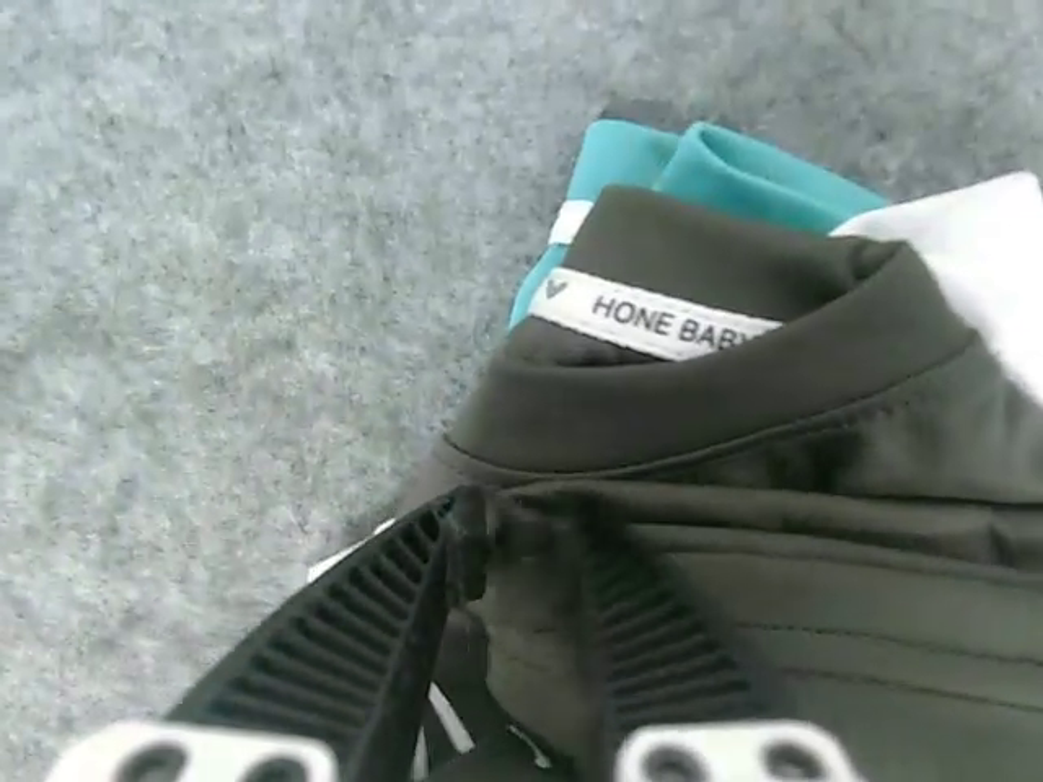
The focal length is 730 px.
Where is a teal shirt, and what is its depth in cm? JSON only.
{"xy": [714, 166], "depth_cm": 13.5}
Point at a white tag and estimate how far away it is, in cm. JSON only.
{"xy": [628, 316], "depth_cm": 11.6}
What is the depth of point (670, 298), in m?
0.12
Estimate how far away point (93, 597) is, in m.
0.18
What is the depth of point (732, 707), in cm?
8.2
